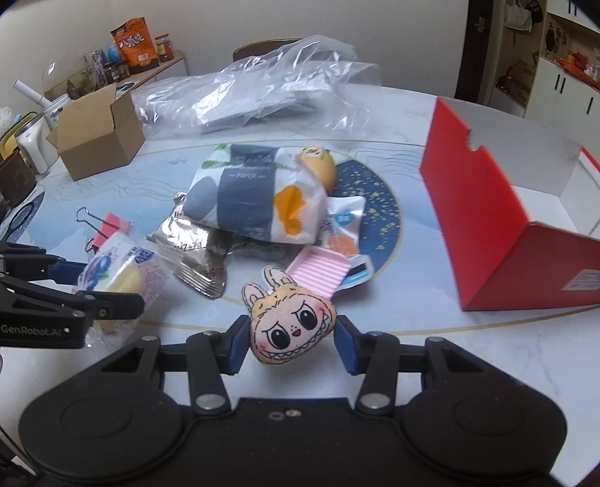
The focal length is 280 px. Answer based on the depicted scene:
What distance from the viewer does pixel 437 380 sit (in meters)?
0.064

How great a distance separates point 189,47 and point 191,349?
5.075 ft

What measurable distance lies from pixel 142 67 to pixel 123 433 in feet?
5.184

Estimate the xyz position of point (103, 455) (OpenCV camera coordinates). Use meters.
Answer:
(-0.036, 0.037, 0.031)

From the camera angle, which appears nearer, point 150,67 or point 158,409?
point 158,409

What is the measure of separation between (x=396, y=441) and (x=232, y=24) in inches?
62.39

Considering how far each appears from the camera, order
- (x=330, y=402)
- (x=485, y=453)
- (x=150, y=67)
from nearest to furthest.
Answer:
(x=485, y=453) → (x=330, y=402) → (x=150, y=67)

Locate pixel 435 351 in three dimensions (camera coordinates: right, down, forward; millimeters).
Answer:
(45, 31, 80)

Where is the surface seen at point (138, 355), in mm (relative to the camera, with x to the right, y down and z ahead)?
(-54, 33, 77)

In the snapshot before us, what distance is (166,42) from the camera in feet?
3.082

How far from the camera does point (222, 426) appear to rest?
0.157ft

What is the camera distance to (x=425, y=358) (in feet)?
0.272

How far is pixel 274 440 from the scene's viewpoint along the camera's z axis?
0.045 m

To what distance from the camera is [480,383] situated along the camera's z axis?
56 mm

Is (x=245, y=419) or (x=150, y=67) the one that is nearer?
(x=245, y=419)

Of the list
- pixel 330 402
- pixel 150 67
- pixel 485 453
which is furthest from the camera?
pixel 150 67

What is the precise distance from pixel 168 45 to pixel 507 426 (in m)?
1.600

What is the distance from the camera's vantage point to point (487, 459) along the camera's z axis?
32 millimetres

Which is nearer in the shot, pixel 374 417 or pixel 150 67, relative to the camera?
pixel 374 417

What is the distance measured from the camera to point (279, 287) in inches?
5.14

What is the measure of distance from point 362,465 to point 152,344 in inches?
2.91

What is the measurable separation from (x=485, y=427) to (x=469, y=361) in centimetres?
3.5

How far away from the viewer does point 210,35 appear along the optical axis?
39.72 inches
